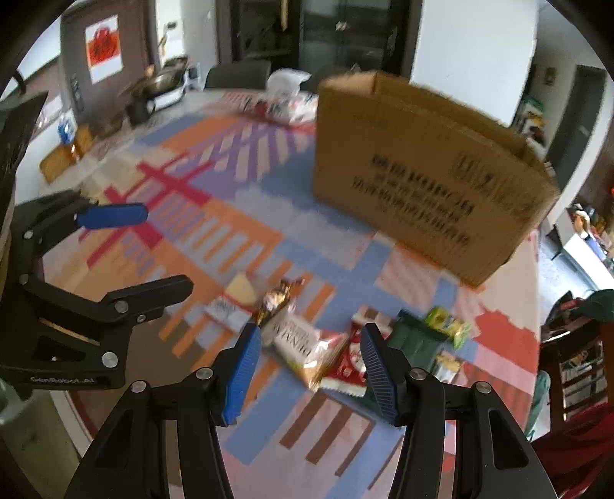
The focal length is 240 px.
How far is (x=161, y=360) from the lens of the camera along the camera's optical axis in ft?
0.547

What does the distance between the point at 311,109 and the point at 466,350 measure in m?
0.504

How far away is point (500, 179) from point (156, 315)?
24.5 centimetres

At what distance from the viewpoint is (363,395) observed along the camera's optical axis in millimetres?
155

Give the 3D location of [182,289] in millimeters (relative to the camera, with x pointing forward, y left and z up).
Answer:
(116, 70, -14)

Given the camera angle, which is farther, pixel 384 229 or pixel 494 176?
pixel 384 229

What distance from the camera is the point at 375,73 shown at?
0.230 metres

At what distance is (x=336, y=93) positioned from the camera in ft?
0.543

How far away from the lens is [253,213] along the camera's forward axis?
0.893 feet

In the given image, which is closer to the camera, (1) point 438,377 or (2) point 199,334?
(1) point 438,377

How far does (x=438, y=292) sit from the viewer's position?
0.217m

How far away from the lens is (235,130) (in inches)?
16.81

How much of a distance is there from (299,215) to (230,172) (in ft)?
0.484

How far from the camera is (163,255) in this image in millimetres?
232

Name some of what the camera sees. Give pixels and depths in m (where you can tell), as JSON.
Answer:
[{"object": "small yellow-green pack", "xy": [449, 321], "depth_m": 0.186}, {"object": "white wrapper", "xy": [236, 298], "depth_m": 0.198}, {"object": "red packet", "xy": [347, 363], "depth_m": 0.160}, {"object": "gold foil candy", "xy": [276, 299], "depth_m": 0.189}, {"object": "white packet", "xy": [297, 338], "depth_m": 0.163}, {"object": "pot", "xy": [161, 84]}]

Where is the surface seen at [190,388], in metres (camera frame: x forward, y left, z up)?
(0.065, 0.041, -0.042)

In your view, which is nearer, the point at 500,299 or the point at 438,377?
the point at 438,377

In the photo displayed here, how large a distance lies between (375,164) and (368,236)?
0.084 m
